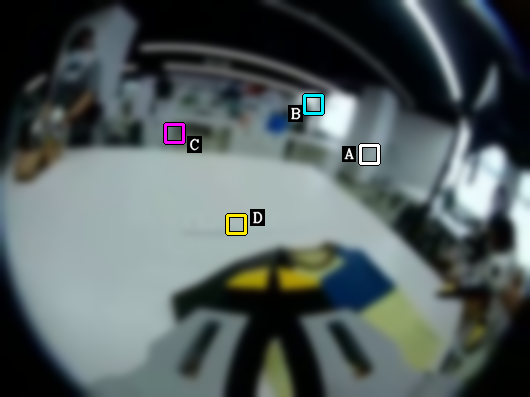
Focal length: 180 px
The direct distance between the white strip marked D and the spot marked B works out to 6.35 metres.
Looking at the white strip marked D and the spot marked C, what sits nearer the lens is the white strip marked D.
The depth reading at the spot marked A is 3.63 metres.
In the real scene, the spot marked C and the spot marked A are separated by 3.95 metres, point to point.
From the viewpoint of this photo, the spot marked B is 5.60 metres away.
